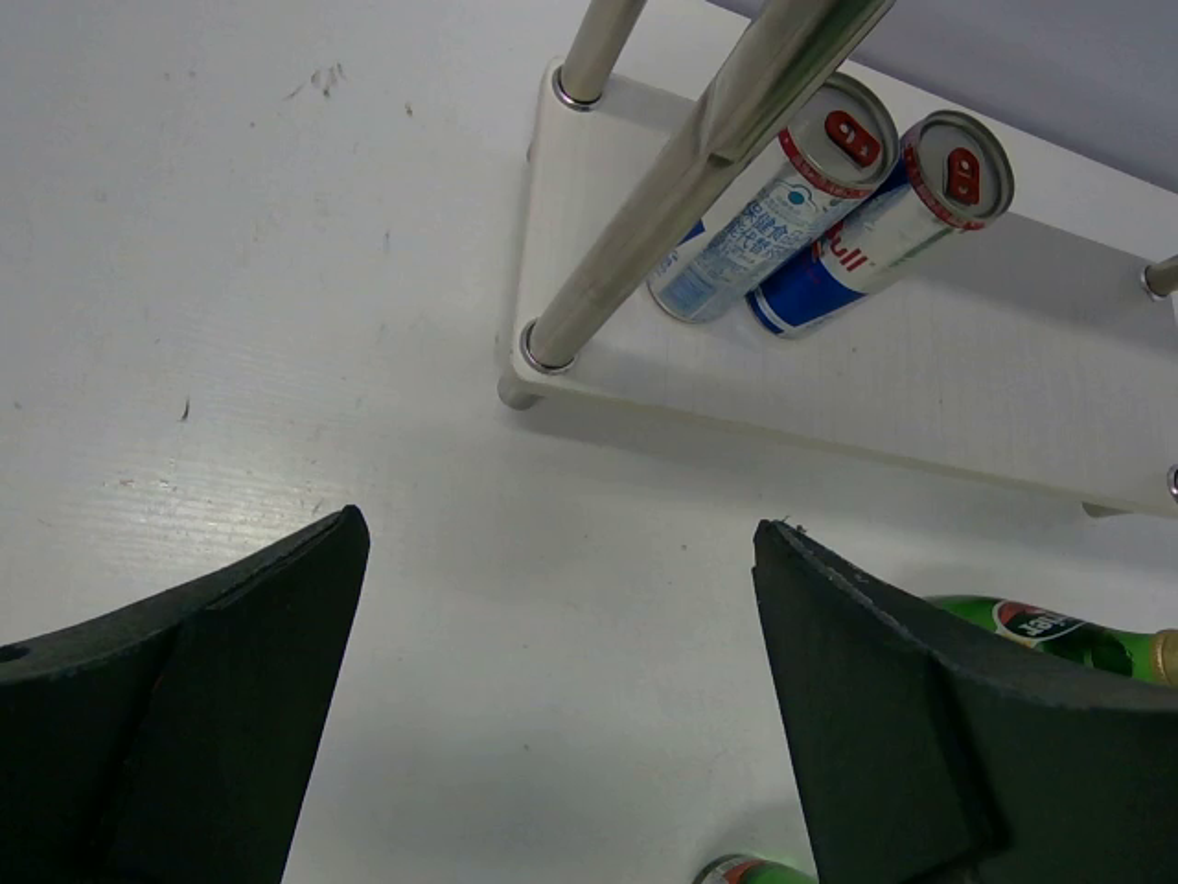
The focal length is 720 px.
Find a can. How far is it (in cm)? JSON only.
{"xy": [836, 151], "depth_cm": 27.4}
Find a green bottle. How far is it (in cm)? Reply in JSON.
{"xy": [1134, 654], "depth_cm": 30.8}
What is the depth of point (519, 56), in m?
0.471
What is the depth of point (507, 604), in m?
0.384
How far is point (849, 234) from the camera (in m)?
0.327
